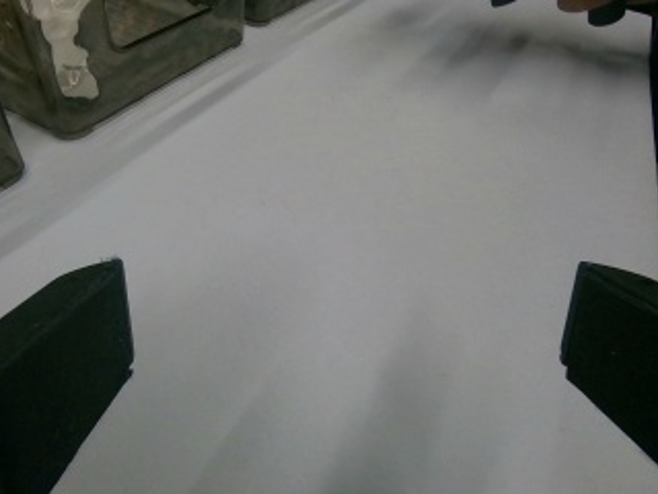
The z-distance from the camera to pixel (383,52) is 12.8 inches.
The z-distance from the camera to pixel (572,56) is 14.6 inches.
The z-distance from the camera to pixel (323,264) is 7.2 inches.
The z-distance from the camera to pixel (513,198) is 9.2 inches.
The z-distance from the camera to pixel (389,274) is 7.3 inches.
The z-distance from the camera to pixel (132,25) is 8.1 inches.
